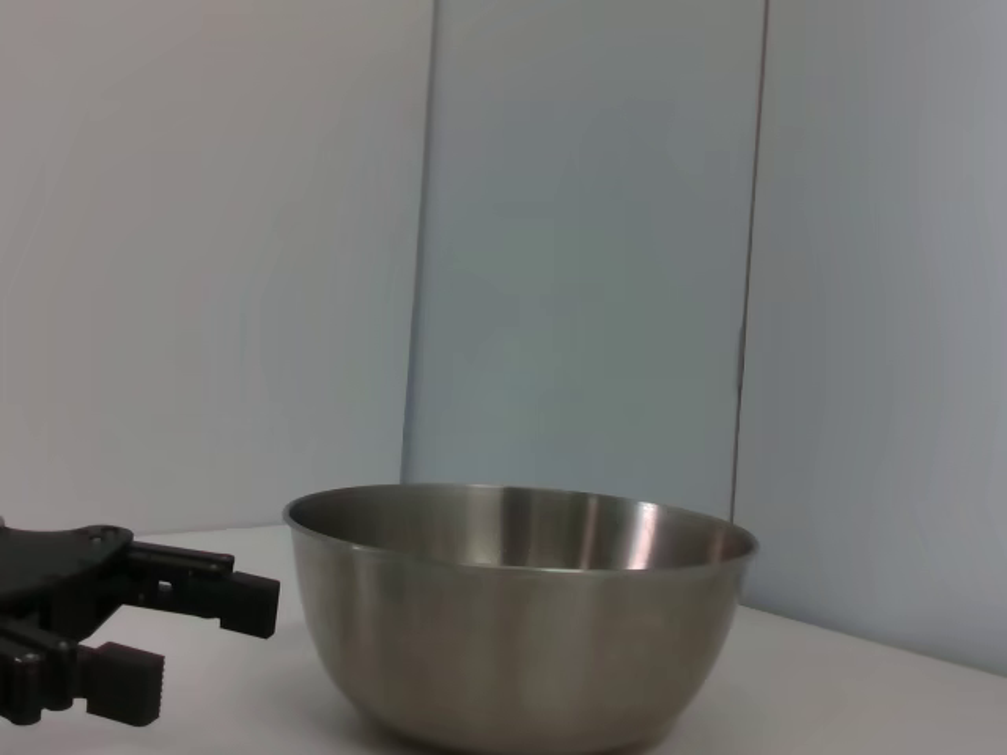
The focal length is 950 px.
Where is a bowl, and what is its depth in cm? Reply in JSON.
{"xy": [488, 620], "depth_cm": 34.7}
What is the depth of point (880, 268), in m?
0.631
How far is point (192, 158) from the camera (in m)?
0.794
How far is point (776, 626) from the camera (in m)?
0.652
